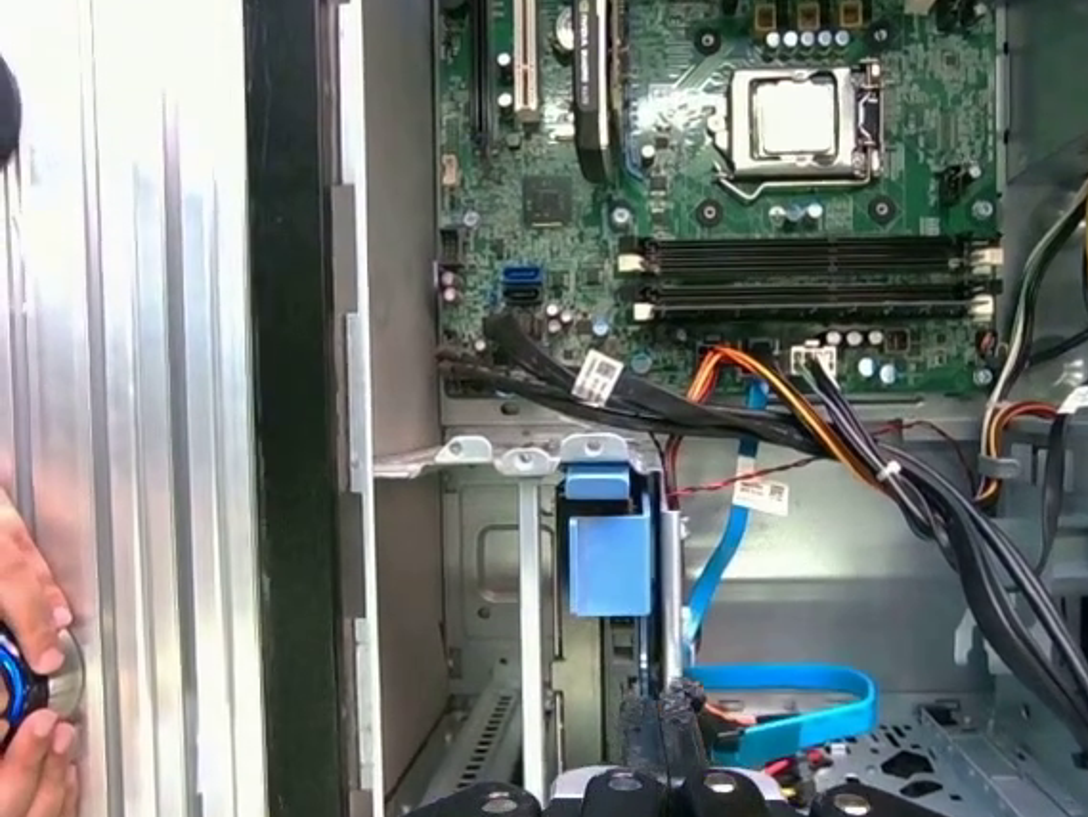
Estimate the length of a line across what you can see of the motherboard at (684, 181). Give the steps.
True span ≈ 24.3 cm
Edge pixels: (440, 181), (997, 181)
Apparent span = 997 − 440 = 557 px
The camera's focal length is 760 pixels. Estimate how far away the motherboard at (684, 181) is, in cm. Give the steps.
Distance from the camera = focal length × true span ÷ apparent span = 760 × 24.3 ÷ 557 = 33.2 cm
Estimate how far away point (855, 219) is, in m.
0.329
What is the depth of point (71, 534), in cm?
36.8
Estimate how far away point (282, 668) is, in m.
0.185
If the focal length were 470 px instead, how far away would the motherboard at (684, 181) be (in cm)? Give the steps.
Distance from the camera = focal length × true span ÷ apparent span = 470 × 24.3 ÷ 557 = 20.5 cm
